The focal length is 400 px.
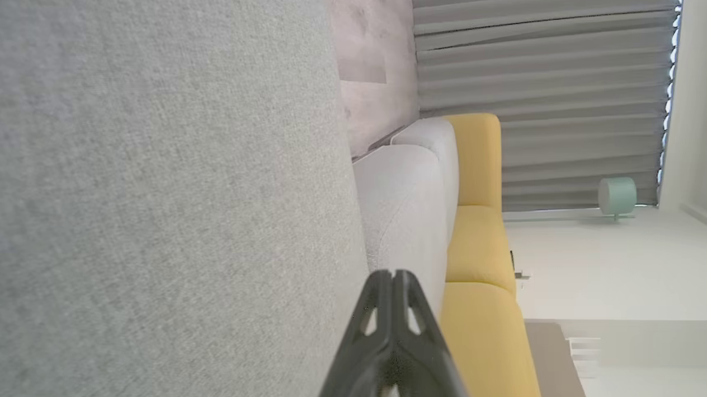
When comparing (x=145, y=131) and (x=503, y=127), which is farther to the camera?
(x=503, y=127)

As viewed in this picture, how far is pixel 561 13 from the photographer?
3.131 metres

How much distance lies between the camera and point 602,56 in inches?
122.34

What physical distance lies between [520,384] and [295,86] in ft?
3.606

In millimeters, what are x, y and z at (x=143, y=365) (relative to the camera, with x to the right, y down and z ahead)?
(-76, 61, 145)

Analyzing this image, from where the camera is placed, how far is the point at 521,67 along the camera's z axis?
10.791ft

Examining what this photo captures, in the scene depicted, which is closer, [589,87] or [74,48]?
[74,48]

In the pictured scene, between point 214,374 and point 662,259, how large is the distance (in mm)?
2890

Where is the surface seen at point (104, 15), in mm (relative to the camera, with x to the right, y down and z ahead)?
(-84, -62, 150)

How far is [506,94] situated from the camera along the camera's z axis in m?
3.365

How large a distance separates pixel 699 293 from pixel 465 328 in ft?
4.881

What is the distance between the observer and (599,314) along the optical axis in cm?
180.8

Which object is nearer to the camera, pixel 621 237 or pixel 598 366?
pixel 598 366

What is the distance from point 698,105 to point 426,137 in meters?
2.626

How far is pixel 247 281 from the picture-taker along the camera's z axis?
0.208 m

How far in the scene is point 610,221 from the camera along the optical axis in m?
3.014

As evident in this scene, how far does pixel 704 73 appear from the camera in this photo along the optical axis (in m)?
2.895

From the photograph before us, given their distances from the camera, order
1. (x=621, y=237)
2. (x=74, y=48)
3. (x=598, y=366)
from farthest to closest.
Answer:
(x=621, y=237)
(x=598, y=366)
(x=74, y=48)

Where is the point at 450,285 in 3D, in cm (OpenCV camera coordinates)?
(41.6, 37.0, 166.5)

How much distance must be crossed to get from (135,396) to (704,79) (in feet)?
13.195

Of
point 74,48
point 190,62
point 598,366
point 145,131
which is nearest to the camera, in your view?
point 74,48

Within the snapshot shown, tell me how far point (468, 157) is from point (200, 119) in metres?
2.706

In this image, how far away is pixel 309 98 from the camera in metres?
0.319
